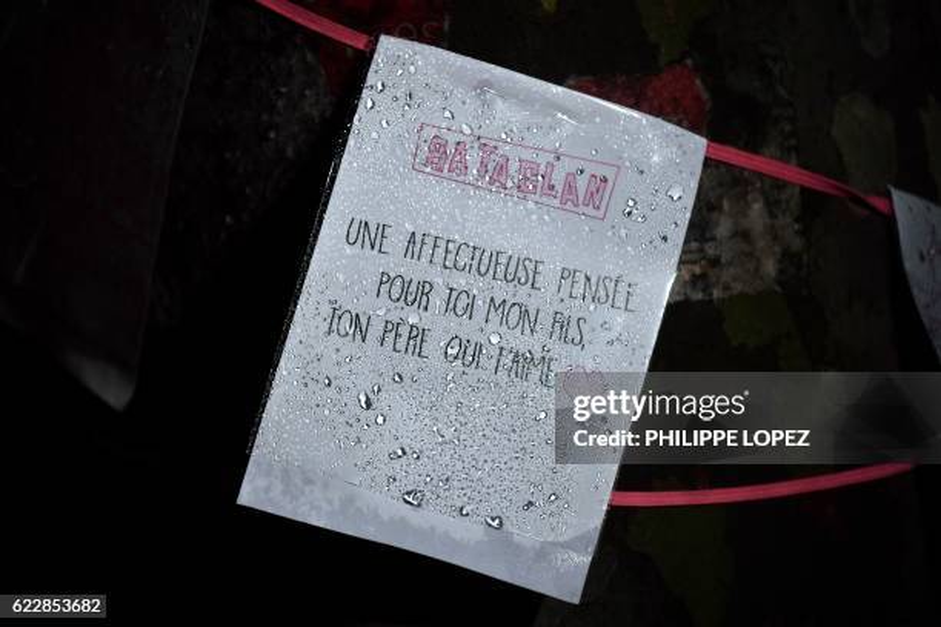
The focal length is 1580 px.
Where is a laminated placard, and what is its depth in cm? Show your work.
Pixel: (469, 314)
Opposite edges: (395, 544), (548, 83)
Apparent size = sqrt((548 - 395)**2 + (544 - 83)**2) = 486 px
True size ~ 19.8 cm
Distance from the camera = focal length * true size / apparent size = 1580 * 19.8 / 486 = 64.4 cm
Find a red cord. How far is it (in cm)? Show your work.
Pixel: (755, 487)
Opposite edges: (611, 503), (909, 469)
Apparent size = sqrt((909 - 611)**2 + (503 - 469)**2) = 300 px
True size ~ 13.4 cm
Distance from the camera = focal length * true size / apparent size = 1580 * 13.4 / 300 = 70.6 cm
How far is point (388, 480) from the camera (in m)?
0.64
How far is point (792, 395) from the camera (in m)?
0.72
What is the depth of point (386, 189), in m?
0.64
